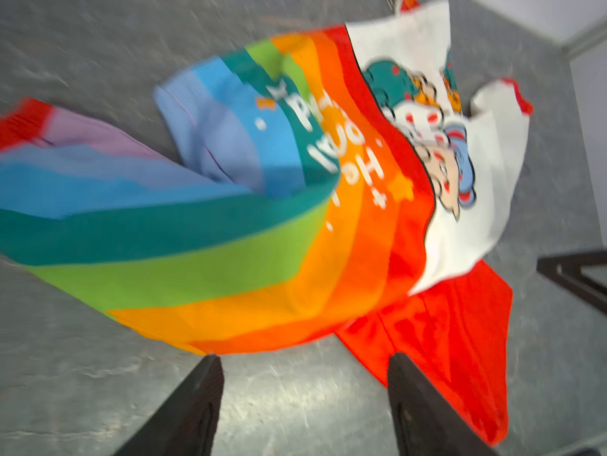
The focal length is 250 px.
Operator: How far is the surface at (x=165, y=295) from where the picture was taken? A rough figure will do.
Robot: 18 centimetres
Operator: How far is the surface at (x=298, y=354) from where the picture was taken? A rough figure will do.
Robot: 26 centimetres
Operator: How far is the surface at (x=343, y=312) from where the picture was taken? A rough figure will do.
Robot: 20 centimetres
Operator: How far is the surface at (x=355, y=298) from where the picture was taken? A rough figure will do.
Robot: 21 centimetres
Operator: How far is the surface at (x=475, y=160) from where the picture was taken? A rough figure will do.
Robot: 34 centimetres
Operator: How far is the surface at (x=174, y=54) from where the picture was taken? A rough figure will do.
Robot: 26 centimetres
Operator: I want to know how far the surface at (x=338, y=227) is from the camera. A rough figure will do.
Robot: 24 centimetres
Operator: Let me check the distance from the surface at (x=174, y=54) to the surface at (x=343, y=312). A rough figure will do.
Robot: 29 centimetres
